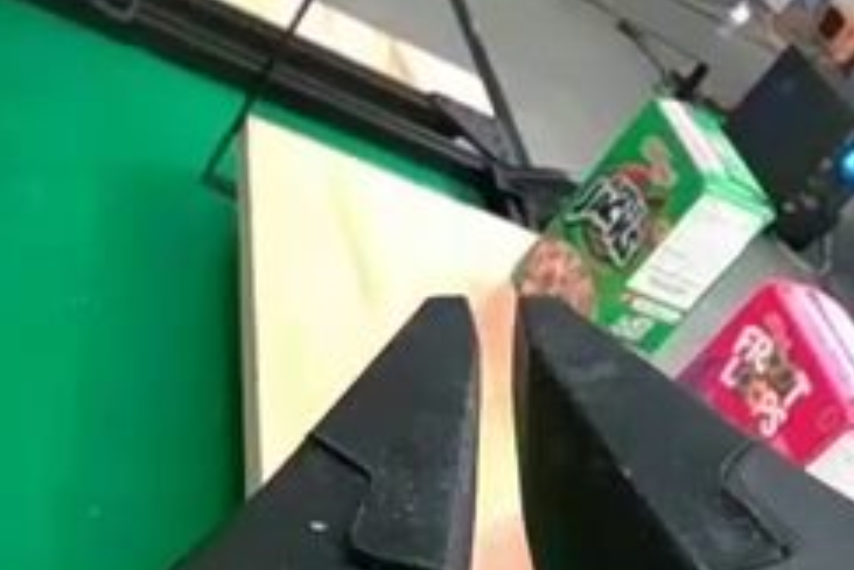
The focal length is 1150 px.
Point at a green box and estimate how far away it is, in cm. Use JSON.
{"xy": [666, 211], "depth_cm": 49.3}
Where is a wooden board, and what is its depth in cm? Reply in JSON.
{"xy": [362, 243], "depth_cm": 53.6}
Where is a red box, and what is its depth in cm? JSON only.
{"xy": [789, 375], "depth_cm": 40.4}
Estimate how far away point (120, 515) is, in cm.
39.1
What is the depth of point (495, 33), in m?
3.64
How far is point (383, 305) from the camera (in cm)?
50.6
